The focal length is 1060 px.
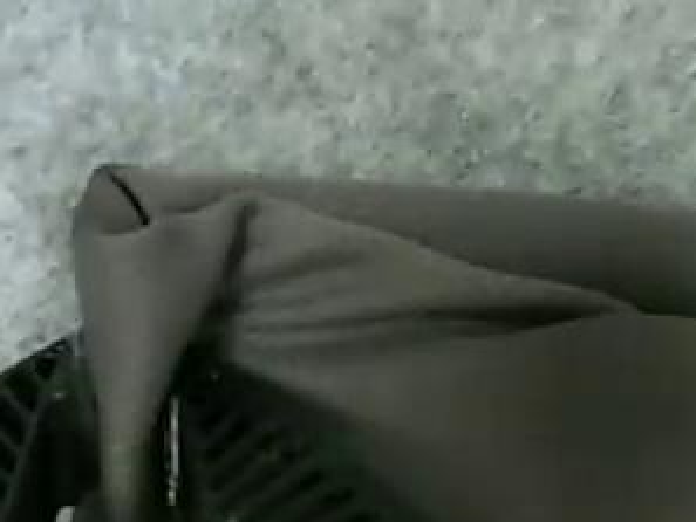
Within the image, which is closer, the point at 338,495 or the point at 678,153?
the point at 338,495

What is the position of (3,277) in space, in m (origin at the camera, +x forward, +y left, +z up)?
(0.110, 0.036, -0.002)

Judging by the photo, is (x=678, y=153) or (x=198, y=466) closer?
(x=198, y=466)

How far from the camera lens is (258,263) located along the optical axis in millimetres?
114

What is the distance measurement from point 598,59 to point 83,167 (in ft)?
0.18

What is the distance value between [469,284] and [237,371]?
0.03 meters

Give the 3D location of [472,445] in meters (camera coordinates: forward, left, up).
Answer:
(0.125, -0.013, -0.020)

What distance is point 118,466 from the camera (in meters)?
0.12

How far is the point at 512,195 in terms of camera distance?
118mm

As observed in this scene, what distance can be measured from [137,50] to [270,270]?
0.090 ft

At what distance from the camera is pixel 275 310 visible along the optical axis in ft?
0.38

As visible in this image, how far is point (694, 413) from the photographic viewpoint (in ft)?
0.42

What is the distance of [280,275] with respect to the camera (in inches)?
4.51

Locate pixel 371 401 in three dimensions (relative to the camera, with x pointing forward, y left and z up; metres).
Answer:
(0.122, -0.002, -0.016)

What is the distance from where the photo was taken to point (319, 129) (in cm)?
11.5

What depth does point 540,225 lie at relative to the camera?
12.0cm

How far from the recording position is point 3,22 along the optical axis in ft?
0.33
